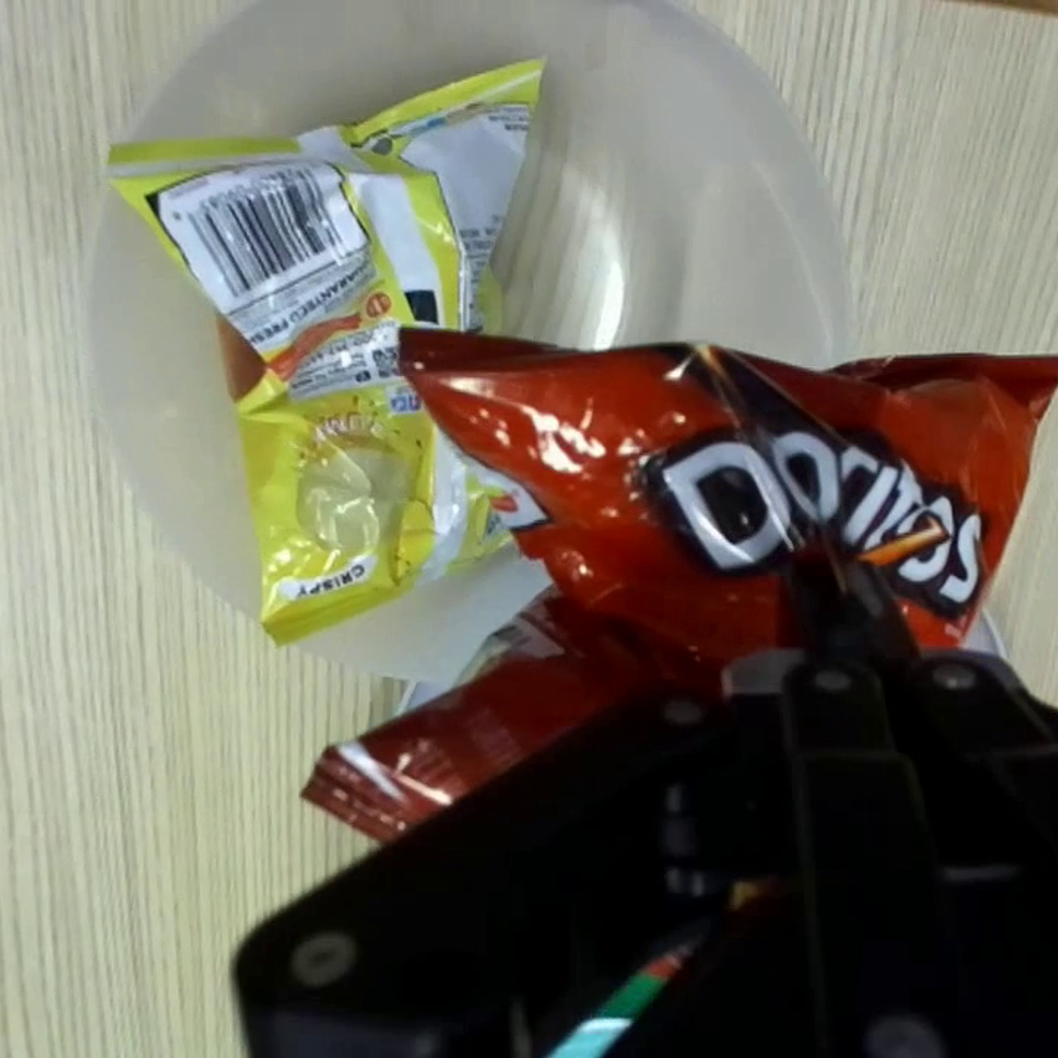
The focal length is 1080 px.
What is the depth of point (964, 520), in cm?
17.4
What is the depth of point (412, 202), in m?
0.286
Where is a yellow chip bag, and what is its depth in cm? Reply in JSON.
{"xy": [329, 225], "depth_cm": 28.0}
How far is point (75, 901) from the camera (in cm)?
42.9
